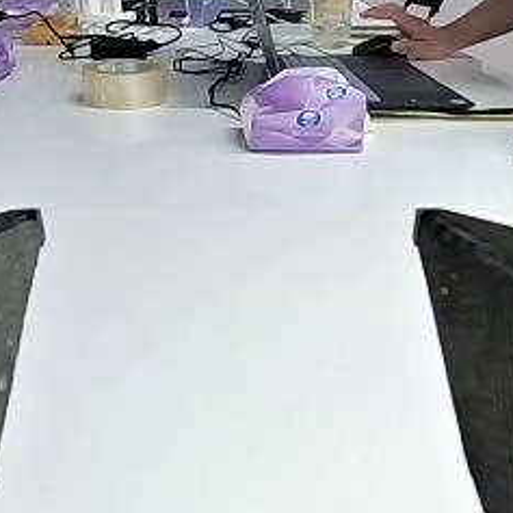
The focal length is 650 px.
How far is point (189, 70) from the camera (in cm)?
101.3
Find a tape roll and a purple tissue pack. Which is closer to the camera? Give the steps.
Tape roll: pixel (113, 85), depth: about 80.3 cm
Purple tissue pack: pixel (310, 109), depth: about 64.7 cm
Comparison: 64.7 < 80.3
Closer: purple tissue pack
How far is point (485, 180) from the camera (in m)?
0.598
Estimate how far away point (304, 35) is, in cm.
130.6
